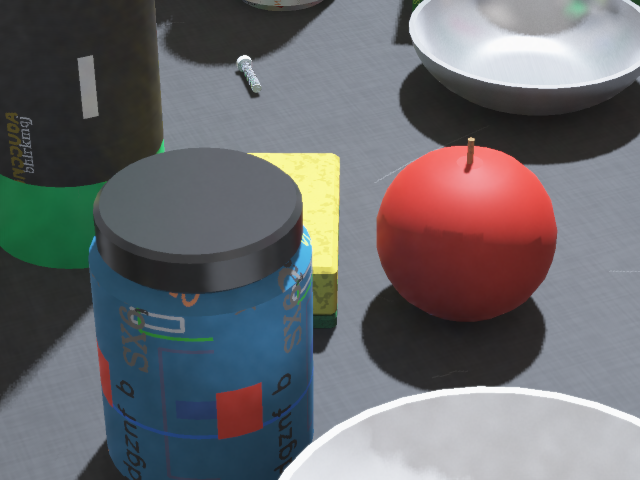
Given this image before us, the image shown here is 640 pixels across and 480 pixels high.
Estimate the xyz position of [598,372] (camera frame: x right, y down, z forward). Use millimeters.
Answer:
(106, 50, 617)

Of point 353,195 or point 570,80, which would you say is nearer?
point 353,195

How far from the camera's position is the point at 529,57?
32.21 inches

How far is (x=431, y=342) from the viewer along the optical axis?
63.2cm

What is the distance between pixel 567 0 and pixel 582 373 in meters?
0.28

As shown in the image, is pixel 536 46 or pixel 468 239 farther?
pixel 536 46

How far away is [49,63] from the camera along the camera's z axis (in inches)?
24.42

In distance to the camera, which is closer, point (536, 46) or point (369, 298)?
point (369, 298)

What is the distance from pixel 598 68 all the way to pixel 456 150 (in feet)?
0.66

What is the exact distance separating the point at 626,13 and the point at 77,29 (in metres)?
0.31

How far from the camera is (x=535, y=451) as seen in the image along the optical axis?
1.771 feet

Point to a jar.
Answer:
(203, 317)

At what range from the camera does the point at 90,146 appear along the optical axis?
0.64 metres

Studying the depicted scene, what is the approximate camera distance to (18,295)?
0.66 m

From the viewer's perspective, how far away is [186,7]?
87.5 cm

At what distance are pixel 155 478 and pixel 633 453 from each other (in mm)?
159

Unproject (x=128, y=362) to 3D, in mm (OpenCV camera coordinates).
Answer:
(-62, 40, 526)

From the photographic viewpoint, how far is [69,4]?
23.94 inches
